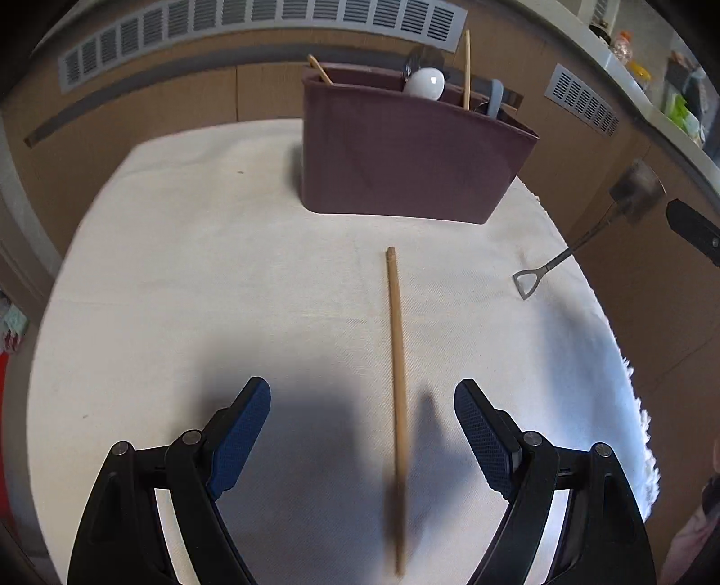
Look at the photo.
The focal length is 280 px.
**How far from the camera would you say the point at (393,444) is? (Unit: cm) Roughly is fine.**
13cm

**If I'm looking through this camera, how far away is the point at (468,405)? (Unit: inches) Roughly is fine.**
4in

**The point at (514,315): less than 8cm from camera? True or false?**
false

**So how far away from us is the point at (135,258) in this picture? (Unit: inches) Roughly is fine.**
6in

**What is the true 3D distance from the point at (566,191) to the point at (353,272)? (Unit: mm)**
658mm

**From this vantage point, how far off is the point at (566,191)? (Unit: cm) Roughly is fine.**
50cm

